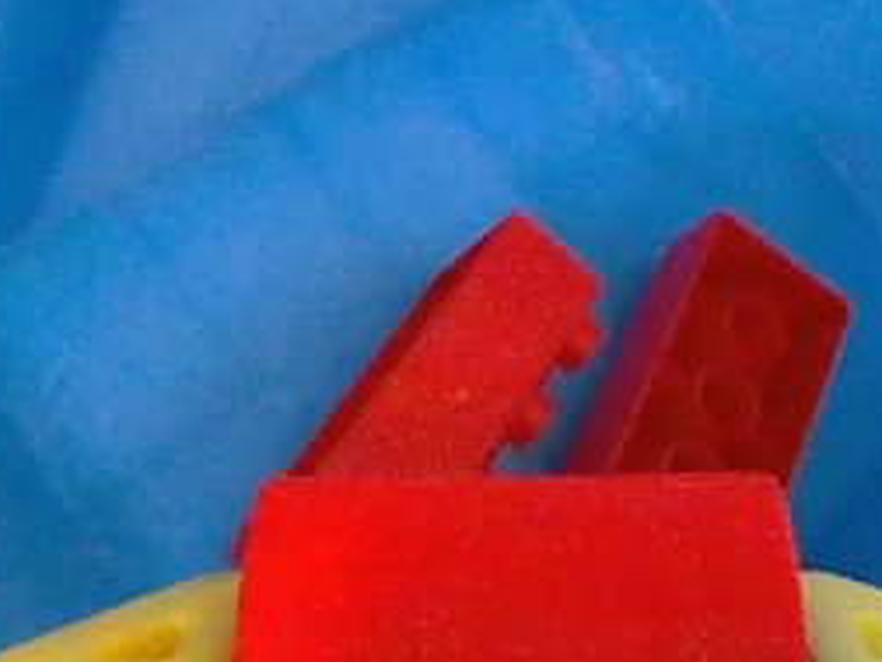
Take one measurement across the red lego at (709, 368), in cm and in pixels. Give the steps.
Real size ≈ 3.5 cm
Endpoints: (627, 332), (813, 414)
Apparent size = √((813 − 627)² + (414 − 332)²) = 203 px
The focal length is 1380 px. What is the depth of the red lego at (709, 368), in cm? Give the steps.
Depth = focal length × real size / apparent size = 1380 × 3.5 / 203 = 23.8 cm
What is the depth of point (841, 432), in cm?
26.3
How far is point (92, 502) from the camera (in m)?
0.20
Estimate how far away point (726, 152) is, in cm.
27.9
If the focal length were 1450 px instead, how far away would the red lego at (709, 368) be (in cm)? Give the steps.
Depth = focal length × real size / apparent size = 1450 × 3.5 / 203 = 25.0 cm
